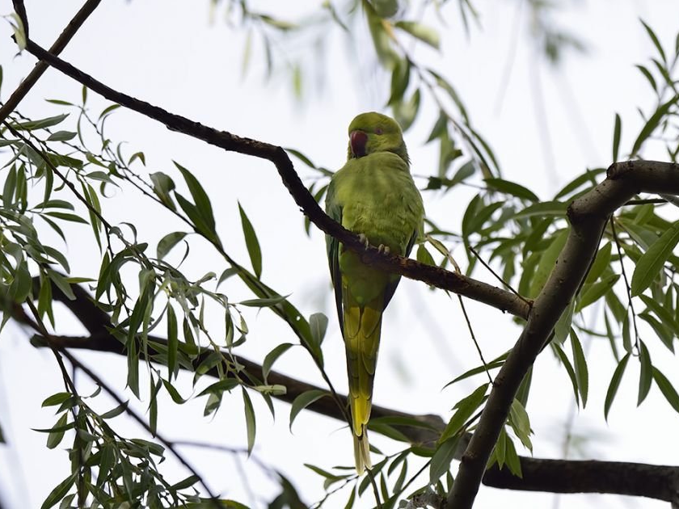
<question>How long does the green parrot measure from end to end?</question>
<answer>Approx. 0.41m.</answer>
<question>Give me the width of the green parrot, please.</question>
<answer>Approx. 0.09m.</answer>
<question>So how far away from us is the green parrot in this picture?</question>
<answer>Approx. 1.31m.</answer>
